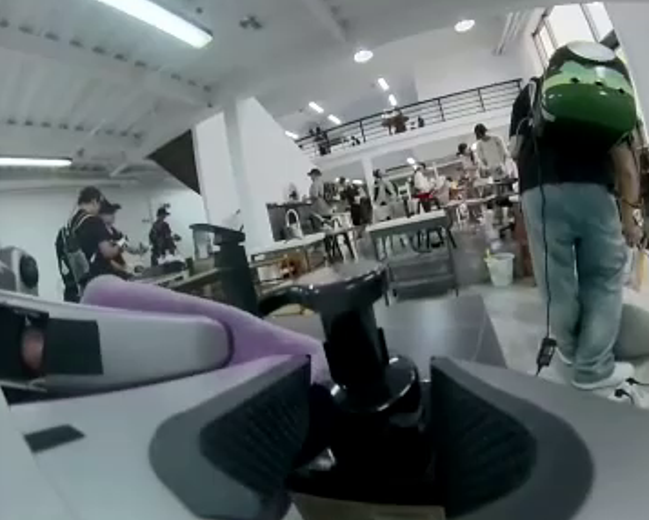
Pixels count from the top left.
If I'm looking through this camera, how far away is point column 208, row 124? Report lengths in m.

3.74

If I'm looking through this camera, how far away is point column 417, row 13? Report lengths in m.

2.01

If I'm looking through this camera, how far away is point column 220, row 79? Report lengths in m.

2.96

If I'm looking through this camera, how far away is point column 528, row 291? Report lengths in m.

1.88

